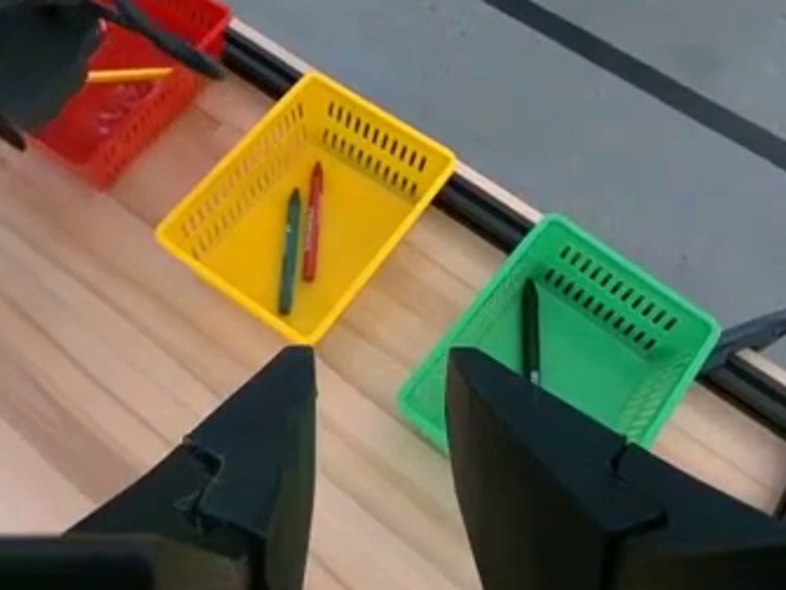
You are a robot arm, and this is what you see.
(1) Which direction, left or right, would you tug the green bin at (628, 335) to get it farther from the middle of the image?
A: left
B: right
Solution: B
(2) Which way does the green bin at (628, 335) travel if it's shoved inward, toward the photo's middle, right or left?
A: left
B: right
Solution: A
